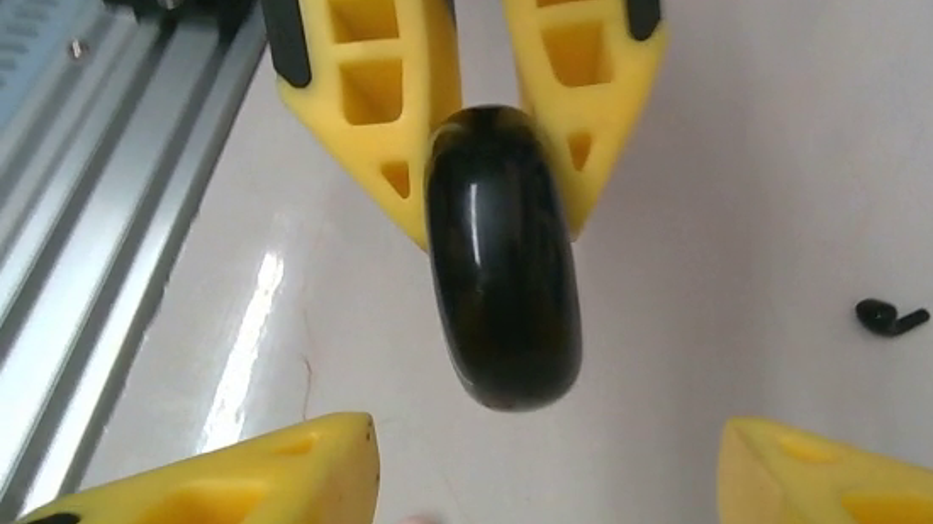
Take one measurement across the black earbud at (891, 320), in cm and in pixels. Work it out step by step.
Real size ~ 2.8 cm
Endpoints: (856, 313), (919, 326)
Size in the image = sqrt((919 - 856)**2 + (326 - 313)**2) = 64 px
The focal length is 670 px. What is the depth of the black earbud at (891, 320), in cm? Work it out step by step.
Depth = focal length * real size / size in the image = 670 * 2.8 / 64 = 29.3 cm
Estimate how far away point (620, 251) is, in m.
0.291
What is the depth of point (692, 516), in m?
0.238
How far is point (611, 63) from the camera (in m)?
0.107
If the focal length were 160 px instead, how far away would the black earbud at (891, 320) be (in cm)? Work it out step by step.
Depth = focal length * real size / size in the image = 160 * 2.8 / 64 = 7.0 cm
